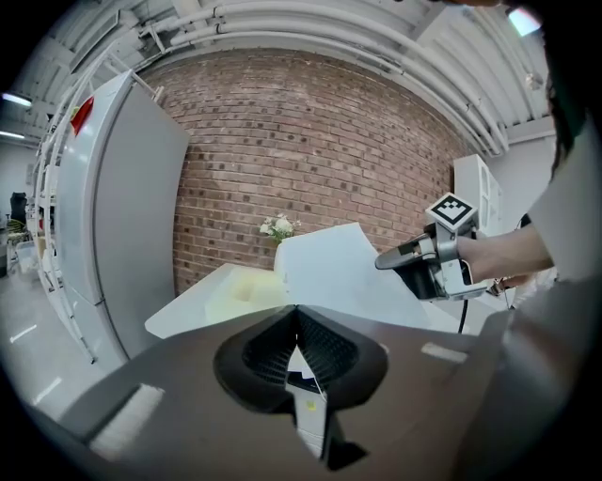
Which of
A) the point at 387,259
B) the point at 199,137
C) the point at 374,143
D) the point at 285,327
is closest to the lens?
the point at 285,327

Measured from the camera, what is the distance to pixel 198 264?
0.807 meters

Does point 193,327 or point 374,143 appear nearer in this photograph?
point 193,327

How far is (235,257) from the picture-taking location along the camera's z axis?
2.719 feet

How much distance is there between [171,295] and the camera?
2.320ft

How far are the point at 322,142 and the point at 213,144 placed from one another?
692mm

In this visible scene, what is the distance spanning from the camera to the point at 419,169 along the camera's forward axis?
0.891 m

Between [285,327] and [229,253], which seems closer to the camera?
[285,327]

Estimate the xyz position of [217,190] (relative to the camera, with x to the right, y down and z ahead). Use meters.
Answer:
(-0.493, -0.297, 0.766)

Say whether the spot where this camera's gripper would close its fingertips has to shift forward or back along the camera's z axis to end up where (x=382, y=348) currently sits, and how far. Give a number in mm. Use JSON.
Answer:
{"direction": "back", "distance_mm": 62}

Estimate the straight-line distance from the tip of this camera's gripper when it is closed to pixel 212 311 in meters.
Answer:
0.363

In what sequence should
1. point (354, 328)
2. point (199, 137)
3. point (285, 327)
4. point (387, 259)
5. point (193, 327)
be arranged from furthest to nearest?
point (199, 137) → point (193, 327) → point (387, 259) → point (285, 327) → point (354, 328)

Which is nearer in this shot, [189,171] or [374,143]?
[189,171]

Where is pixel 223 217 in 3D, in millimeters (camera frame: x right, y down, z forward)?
(-456, -131, 791)

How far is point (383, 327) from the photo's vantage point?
68mm

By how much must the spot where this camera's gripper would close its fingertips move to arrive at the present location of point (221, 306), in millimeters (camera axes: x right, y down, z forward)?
(-219, 131, 227)

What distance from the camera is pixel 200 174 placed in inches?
29.16

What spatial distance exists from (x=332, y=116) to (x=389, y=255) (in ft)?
3.356

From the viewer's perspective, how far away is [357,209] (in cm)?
86.9

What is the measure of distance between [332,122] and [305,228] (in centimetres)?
74.8

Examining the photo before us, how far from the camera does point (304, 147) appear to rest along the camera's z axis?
786 millimetres

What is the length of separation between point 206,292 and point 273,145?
86.1 centimetres

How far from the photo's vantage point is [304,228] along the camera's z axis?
849 millimetres

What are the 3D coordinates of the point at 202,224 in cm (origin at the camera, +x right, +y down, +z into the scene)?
(-59.9, -8.8, 78.1)

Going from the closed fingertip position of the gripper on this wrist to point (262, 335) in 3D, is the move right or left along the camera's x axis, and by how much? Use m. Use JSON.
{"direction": "left", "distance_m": 0.028}

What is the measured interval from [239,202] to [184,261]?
21.76 inches

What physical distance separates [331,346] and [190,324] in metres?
0.440
